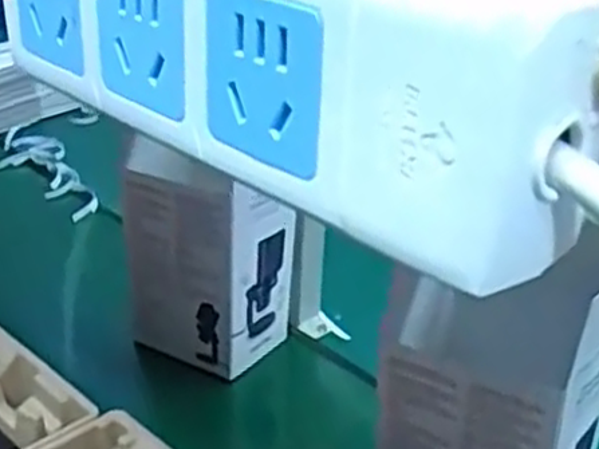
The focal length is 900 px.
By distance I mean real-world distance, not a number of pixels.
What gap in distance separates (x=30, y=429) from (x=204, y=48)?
0.68 meters

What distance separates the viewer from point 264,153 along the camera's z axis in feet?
0.60

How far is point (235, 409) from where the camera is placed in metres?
1.02

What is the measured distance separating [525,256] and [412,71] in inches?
1.47

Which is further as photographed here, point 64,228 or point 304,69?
point 64,228

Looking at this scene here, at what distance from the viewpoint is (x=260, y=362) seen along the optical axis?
3.476ft

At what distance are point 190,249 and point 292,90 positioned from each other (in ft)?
2.66

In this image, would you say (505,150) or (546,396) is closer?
(505,150)

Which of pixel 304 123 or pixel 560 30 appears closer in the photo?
pixel 560 30

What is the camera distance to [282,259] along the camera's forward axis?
3.363 feet

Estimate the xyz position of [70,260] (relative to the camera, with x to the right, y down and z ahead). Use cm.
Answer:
(-36.5, 5.7, 144.7)

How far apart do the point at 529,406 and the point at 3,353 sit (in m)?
0.50

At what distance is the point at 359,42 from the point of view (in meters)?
0.15

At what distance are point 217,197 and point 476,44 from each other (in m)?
0.79

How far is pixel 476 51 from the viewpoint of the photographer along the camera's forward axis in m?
0.14

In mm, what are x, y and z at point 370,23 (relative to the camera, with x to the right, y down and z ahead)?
(12, -34, 152)

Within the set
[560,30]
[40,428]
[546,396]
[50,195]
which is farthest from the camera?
[50,195]

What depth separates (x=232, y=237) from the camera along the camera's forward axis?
3.088ft

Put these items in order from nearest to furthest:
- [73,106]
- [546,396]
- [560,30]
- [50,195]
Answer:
[560,30]
[546,396]
[50,195]
[73,106]

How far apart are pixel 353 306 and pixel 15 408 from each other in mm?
427

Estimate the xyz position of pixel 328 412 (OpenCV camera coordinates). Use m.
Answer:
(0.051, 0.322, 1.557)

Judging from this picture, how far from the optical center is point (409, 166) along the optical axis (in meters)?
0.15

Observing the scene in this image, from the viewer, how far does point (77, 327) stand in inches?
59.41
